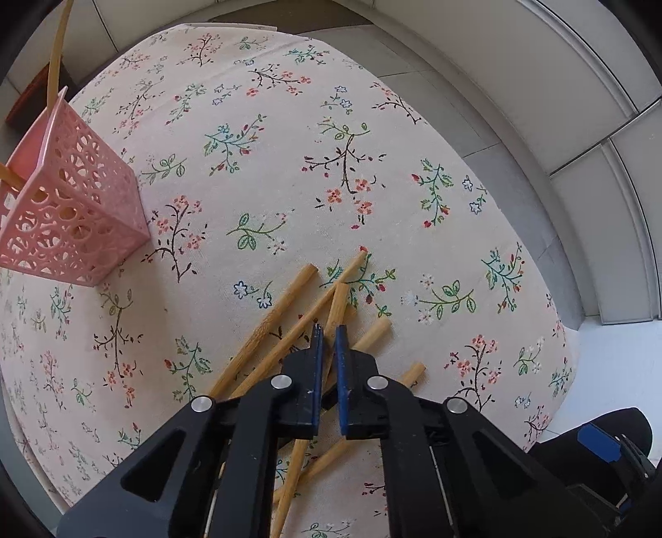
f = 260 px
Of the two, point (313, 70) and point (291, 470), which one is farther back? point (313, 70)
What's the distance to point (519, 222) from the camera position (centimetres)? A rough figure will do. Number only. 47
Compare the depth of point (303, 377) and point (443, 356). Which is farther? point (443, 356)
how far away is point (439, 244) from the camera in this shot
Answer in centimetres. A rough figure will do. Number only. 15
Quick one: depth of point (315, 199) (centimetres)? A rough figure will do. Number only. 15
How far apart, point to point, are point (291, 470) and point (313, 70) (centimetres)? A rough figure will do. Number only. 30
